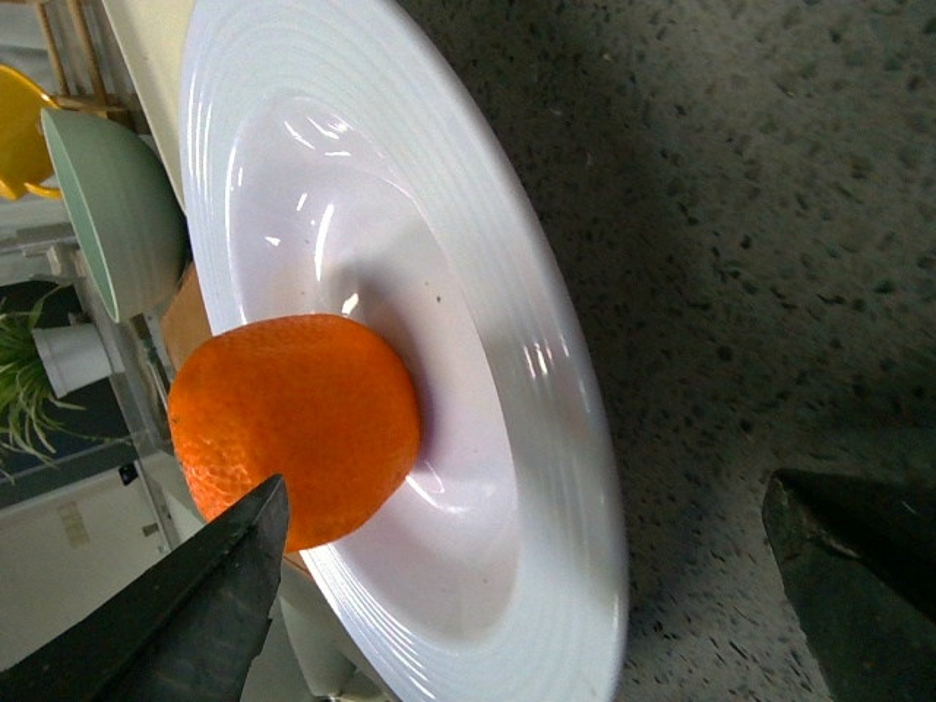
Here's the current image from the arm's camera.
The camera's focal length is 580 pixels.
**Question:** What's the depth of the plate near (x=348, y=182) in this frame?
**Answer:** ~16.0 cm.

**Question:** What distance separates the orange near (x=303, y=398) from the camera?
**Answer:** ~15.4 cm.

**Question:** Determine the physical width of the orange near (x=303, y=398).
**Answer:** ~6.7 cm.

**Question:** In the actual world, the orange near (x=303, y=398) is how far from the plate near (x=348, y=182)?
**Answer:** ~6.0 cm.

